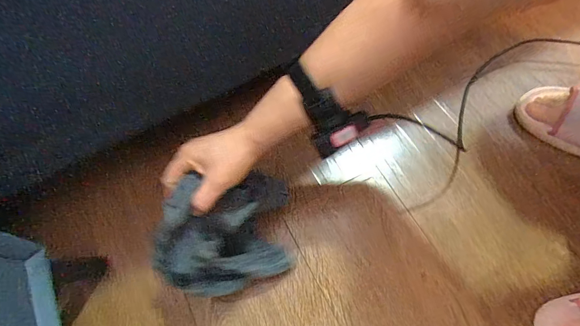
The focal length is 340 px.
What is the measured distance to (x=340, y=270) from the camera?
0.474 m

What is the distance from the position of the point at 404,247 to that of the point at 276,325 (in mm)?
205

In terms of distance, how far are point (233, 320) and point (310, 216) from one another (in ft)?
0.579

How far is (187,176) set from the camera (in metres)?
0.382

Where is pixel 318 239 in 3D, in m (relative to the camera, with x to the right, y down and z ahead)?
(0.041, 0.111, 0.496)

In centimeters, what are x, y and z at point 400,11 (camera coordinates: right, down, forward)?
(9.8, -13.5, 30.3)

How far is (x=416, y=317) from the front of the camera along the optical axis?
0.443 meters

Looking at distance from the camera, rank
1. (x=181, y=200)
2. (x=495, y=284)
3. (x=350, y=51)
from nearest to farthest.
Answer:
(x=350, y=51) < (x=181, y=200) < (x=495, y=284)

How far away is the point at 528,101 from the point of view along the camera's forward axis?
55.9 cm

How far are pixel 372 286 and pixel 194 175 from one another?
0.277m

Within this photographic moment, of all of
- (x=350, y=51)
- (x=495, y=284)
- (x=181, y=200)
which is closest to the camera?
(x=350, y=51)

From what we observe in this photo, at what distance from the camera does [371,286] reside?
46.1 cm

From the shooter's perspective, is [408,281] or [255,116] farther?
[408,281]

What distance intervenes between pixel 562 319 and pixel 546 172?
0.221 m

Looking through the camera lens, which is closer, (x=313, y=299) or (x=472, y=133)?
(x=313, y=299)

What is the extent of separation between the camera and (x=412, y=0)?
0.296 m

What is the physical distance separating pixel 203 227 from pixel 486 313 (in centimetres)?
37.5

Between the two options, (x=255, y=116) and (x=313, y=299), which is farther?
(x=313, y=299)

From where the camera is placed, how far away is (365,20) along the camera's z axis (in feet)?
1.034

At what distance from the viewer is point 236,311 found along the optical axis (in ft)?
1.497

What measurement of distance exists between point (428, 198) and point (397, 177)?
5.4cm

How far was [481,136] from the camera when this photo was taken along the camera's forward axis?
0.556 metres

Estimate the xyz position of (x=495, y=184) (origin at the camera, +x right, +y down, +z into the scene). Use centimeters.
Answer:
(31.1, 3.3, 51.7)
